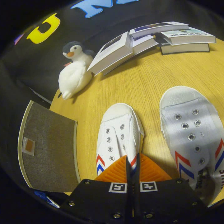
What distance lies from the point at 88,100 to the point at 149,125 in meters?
0.24

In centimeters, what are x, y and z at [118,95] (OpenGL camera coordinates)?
(1.7, 5.2, -27.2)

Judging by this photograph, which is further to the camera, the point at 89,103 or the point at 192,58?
the point at 89,103

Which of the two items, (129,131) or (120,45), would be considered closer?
(129,131)

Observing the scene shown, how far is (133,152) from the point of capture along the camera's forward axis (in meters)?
0.13

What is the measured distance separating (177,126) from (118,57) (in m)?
0.26

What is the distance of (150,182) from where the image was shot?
0.201ft

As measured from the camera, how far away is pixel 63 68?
2.200 ft

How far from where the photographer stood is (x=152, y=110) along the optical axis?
19.5 centimetres

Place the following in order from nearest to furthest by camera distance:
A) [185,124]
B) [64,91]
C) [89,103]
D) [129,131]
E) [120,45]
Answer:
[185,124] < [129,131] < [120,45] < [89,103] < [64,91]

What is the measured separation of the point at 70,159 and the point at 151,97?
28.4cm

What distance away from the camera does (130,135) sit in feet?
0.47

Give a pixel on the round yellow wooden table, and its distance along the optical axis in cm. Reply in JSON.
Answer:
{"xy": [210, 71], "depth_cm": 13.4}

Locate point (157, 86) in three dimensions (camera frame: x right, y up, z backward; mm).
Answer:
(101, 69, -211)

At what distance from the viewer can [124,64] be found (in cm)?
32.5

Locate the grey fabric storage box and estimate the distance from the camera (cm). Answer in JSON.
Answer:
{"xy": [50, 149], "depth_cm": 20.9}

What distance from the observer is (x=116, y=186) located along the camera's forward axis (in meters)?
0.06

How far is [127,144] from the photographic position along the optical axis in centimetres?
13.7

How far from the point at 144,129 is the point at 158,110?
52 millimetres
